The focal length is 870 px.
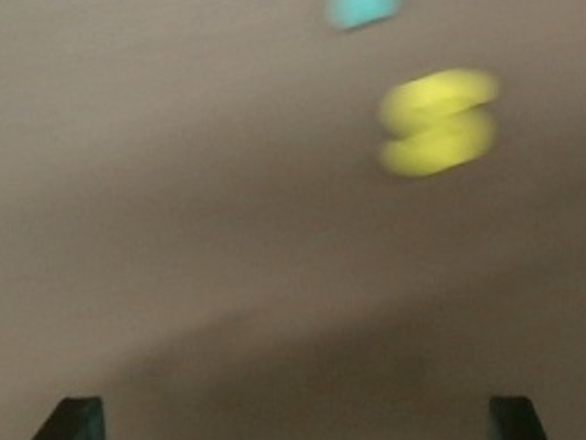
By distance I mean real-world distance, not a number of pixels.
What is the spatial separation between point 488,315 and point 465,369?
0.052 feet

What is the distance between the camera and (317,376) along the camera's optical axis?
23.7 cm

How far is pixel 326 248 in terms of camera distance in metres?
0.231

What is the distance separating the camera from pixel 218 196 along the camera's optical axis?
228mm

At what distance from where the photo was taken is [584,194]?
23.0 centimetres

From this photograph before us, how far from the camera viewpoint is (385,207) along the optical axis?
0.753 ft

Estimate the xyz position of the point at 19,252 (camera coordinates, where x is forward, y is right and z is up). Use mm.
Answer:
(229, -69, -8)

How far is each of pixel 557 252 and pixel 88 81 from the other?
0.430 feet

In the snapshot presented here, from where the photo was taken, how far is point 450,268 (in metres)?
0.233

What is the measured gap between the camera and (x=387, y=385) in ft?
0.782

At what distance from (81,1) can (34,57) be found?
1.8 cm

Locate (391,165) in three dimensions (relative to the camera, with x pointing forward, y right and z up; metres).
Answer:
(0.227, 0.026, 0.015)

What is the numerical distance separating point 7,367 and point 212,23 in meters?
0.102

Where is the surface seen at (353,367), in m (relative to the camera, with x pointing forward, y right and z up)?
(0.237, 0.016, -0.038)

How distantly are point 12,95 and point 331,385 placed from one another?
0.111m

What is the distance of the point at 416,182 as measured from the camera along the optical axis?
0.228 m

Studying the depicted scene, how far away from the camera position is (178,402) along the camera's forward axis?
237 millimetres

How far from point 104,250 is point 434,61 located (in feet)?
0.322
